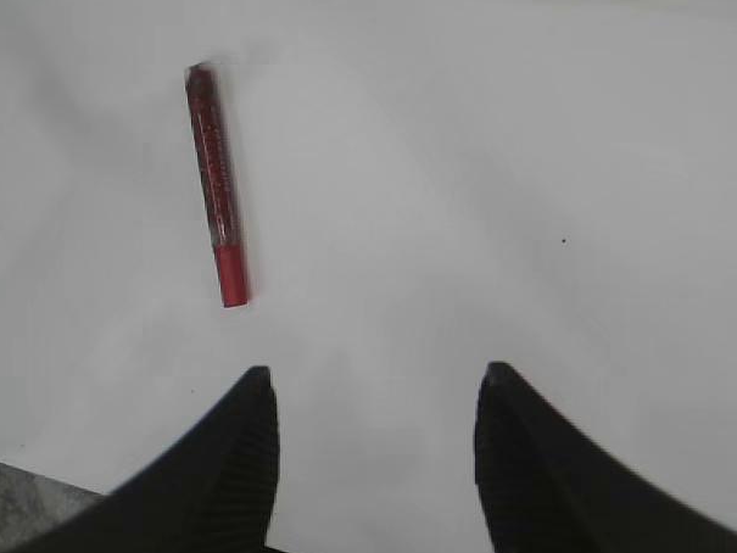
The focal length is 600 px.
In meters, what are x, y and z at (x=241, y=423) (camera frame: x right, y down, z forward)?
(-0.020, 0.023, 0.094)

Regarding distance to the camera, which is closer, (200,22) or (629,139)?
(629,139)

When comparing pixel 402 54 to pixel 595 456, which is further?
pixel 402 54

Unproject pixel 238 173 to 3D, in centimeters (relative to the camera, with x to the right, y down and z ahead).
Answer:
(-7.1, -5.6, 32.5)

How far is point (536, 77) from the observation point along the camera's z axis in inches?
11.33

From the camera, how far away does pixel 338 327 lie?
0.32m

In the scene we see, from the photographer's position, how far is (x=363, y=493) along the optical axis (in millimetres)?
324

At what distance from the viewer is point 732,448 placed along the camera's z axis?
0.28 metres

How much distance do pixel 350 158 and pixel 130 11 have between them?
0.496ft

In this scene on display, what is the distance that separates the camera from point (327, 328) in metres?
0.32

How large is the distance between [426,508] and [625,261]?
16.1 centimetres

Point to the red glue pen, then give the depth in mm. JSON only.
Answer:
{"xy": [216, 183], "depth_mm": 314}

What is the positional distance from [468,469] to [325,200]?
0.16 metres

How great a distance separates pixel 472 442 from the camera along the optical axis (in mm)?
309

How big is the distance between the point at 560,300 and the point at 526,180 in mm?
61

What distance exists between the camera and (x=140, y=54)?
33.3 centimetres

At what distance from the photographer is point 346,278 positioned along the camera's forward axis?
0.32m
